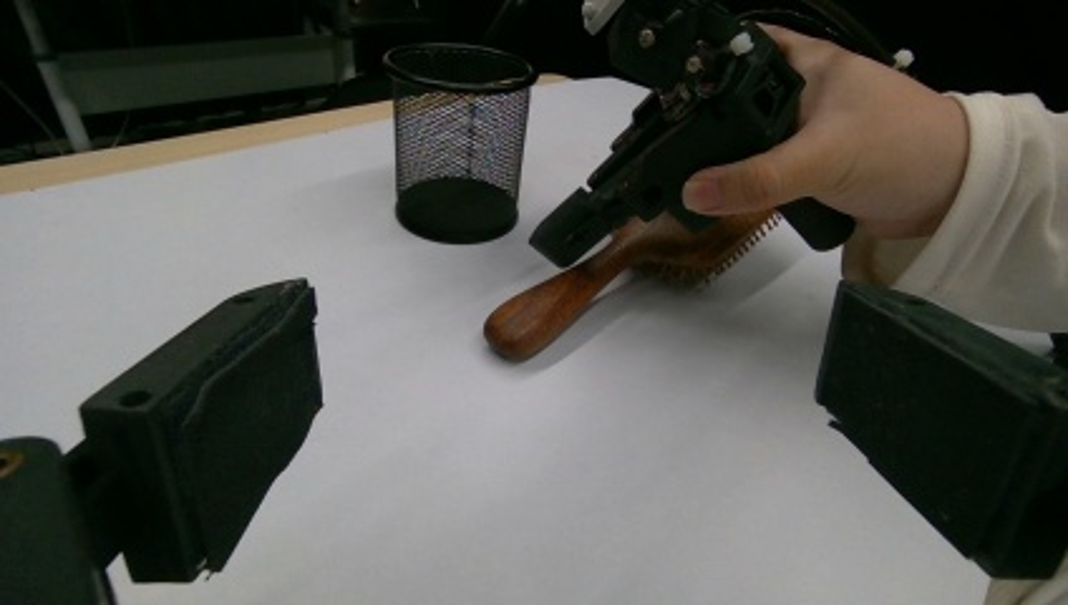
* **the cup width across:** 7 cm
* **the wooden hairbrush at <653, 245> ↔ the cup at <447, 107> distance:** 14 cm
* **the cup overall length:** 13 cm
